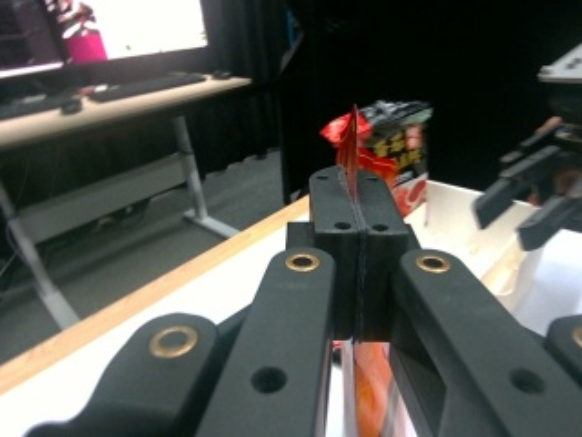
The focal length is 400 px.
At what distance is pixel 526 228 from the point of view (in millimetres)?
260

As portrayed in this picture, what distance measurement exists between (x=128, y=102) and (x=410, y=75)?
0.964m

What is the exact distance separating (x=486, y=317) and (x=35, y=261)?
186.5 cm

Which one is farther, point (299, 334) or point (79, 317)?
point (79, 317)

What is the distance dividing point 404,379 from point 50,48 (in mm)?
1794

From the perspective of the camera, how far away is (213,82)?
5.240ft

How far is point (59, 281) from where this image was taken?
1806 millimetres

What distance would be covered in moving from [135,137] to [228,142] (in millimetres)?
656

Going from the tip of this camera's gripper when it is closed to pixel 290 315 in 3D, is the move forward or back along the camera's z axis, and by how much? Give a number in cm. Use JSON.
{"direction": "back", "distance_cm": 4.4}

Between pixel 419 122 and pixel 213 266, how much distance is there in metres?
0.353

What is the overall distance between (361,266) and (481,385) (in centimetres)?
4.3

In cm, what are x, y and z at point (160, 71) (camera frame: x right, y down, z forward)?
(-64.3, -72.8, 200.5)

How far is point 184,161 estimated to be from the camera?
6.483ft

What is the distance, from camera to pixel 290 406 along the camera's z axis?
0.151 ft

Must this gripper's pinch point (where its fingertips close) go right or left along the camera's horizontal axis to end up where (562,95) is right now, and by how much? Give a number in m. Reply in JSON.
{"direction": "right", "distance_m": 0.200}

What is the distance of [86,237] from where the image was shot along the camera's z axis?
2146 mm

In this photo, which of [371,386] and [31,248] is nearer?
[371,386]

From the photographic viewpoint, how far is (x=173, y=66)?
7.101 feet

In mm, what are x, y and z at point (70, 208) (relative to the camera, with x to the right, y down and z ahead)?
(-912, -41, 1693)

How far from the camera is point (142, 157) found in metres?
2.294

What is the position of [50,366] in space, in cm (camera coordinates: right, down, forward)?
(-26.7, 16.5, 45.5)

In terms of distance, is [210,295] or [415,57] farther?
[415,57]

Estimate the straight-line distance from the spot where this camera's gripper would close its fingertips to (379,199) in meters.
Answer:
0.012

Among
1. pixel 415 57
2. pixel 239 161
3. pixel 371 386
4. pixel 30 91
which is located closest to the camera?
pixel 371 386

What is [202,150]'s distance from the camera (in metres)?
2.610

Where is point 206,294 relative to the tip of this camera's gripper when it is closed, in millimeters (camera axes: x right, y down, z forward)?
(-122, 104, 419)

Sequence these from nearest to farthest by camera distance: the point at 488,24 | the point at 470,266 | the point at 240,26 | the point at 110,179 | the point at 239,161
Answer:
the point at 470,266 → the point at 488,24 → the point at 110,179 → the point at 240,26 → the point at 239,161
